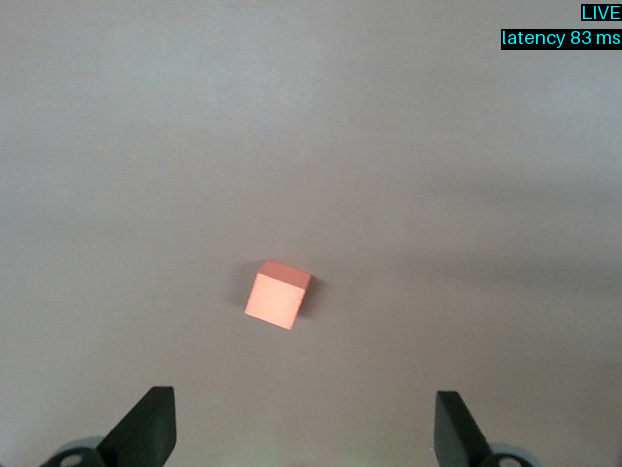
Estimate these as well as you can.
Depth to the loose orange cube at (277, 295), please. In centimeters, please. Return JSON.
{"estimate_cm": 55.9}
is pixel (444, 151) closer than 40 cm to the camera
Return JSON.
{"estimate": false}
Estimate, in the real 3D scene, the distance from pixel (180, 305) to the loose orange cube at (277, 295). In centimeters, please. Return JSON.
{"estimate_cm": 17.2}
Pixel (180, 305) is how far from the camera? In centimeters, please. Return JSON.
{"estimate_cm": 64.5}
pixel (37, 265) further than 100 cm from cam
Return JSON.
{"estimate": false}
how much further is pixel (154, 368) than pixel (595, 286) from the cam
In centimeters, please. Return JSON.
{"estimate_cm": 11.4}
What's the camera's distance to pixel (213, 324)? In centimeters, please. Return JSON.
{"estimate_cm": 64.7}
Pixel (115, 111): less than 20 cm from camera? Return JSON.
{"estimate": false}
